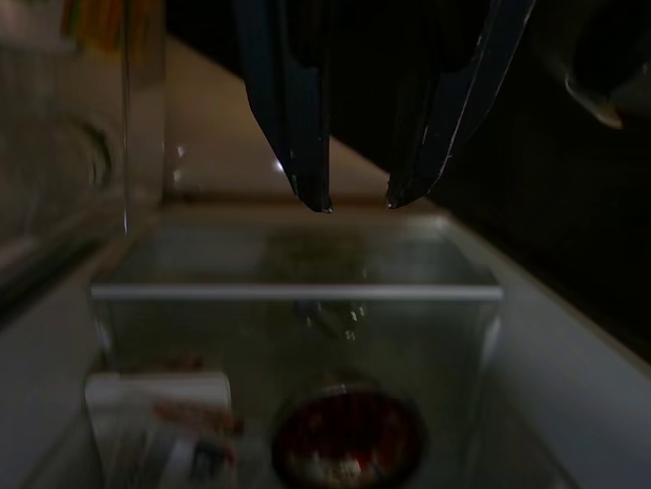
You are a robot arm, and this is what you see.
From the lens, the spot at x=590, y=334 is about 35 cm away.
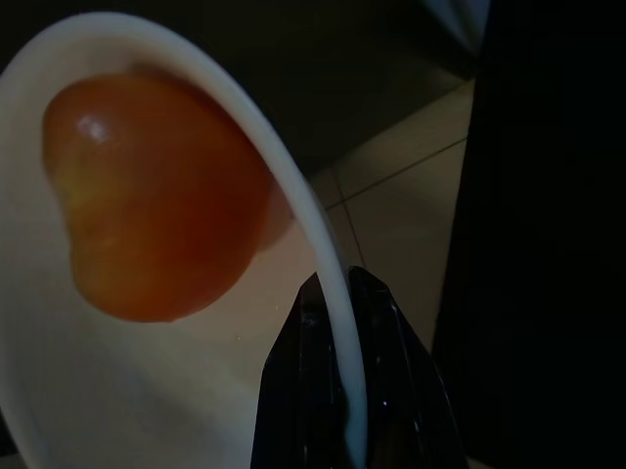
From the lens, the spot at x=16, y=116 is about 11 cm away.
